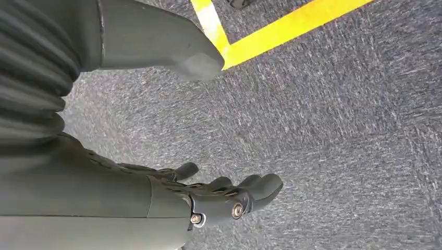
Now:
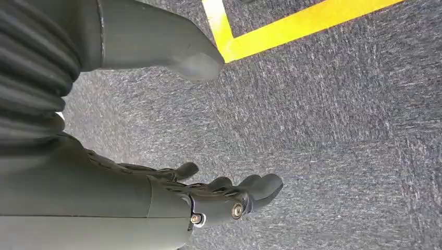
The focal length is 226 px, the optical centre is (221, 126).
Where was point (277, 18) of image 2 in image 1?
[271, 21]
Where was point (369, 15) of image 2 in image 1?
[362, 8]
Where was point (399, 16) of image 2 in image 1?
[392, 5]
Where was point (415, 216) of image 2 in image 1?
[436, 208]
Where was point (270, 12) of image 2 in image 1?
[264, 16]
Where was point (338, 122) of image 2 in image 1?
[343, 117]
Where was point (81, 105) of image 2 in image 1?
[84, 127]
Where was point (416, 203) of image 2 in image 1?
[435, 193]
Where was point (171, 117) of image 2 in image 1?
[175, 129]
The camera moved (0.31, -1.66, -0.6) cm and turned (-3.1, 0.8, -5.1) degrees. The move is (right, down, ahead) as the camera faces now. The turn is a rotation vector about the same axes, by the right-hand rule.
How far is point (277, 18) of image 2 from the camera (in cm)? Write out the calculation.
Match in image 1: (271, 21)
Lens distortion: small
Corrected for the turn = (271, 21) rotated by (3.1, -0.8, 5.1) degrees = (279, 11)
Parallax in y = 11 - 18 = -7 px, too small to triangulate
Depth ≈ 58.7 cm
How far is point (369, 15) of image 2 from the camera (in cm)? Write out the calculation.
Match in image 1: (362, 8)
Lens distortion: small
Corrected for the turn = (362, 8) rotated by (3.1, -0.8, 5.1) degrees = (372, 6)
Parallax in y = 6 - 15 = -9 px, too small to triangulate
Depth ≈ 49.7 cm
